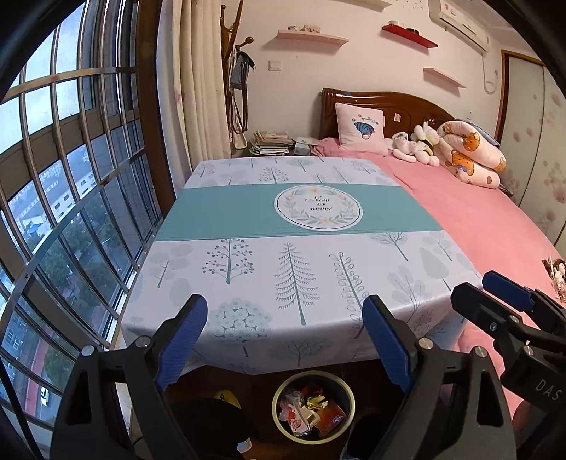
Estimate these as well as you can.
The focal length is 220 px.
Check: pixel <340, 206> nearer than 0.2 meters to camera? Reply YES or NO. NO.
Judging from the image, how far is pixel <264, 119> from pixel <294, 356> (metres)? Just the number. 1.571
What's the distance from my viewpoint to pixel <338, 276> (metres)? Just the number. 0.326
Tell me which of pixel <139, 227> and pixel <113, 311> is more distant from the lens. pixel <139, 227>
